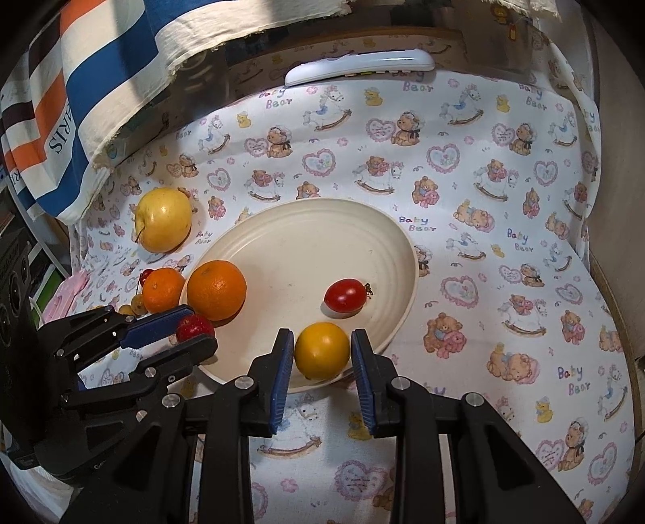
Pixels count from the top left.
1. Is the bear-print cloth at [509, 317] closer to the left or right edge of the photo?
Right.
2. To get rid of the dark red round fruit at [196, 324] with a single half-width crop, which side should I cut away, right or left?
Left.
